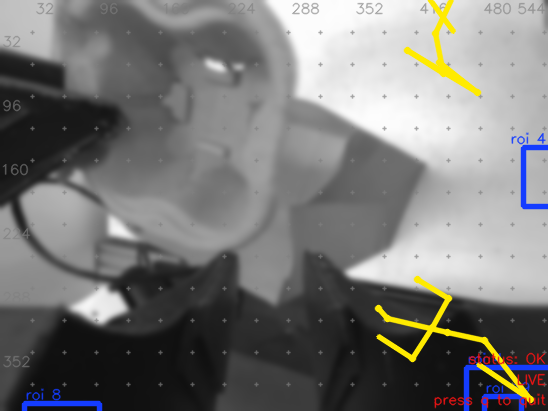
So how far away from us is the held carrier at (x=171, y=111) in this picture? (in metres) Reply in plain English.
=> Its depth is about 0.172 m.
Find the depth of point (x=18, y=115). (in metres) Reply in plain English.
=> The depth is 0.132 m.
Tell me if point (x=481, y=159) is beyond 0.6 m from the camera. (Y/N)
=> N
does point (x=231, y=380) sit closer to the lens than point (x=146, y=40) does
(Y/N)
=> N
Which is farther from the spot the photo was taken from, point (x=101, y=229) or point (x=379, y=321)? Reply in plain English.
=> That would be point (x=101, y=229).
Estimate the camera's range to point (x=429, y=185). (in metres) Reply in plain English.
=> Around 0.383 m.
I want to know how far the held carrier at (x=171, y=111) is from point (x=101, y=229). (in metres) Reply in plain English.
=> Approximately 0.659 m.
